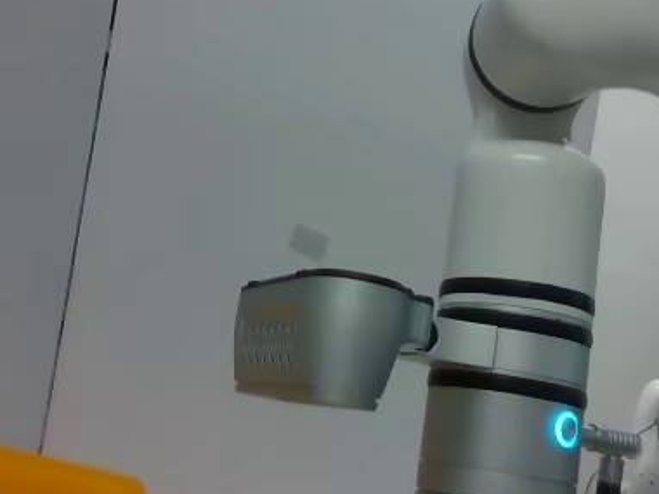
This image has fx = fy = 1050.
Let me check the distance from the surface at (233,390) to the surface at (141,344). A rough figure will do. -> 3 inches
Can you measure the surface at (156,14) to the surface at (96,411)? A rough figure will do. -> 13 inches
How far does the surface at (347,260) lie from the point of view of this shot? A rough figure will do. -> 33 inches
Can you tell how far the surface at (125,39) is from the camera? A rough figure will do. -> 34 inches
